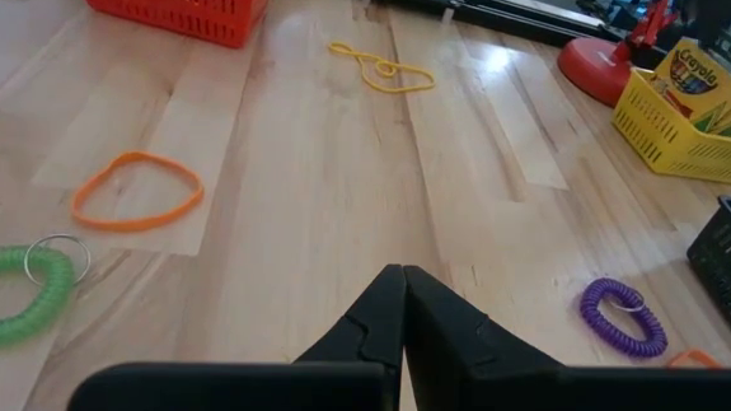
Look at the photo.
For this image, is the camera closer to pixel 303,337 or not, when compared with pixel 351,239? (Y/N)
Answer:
Y
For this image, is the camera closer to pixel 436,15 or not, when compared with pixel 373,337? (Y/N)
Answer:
N
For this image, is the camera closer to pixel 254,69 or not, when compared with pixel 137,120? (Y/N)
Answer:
N
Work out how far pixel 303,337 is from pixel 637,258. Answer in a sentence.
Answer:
I get 259 millimetres.
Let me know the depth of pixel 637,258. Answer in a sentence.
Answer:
That's 305 millimetres.
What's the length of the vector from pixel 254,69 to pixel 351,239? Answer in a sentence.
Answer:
It's about 184 millimetres.
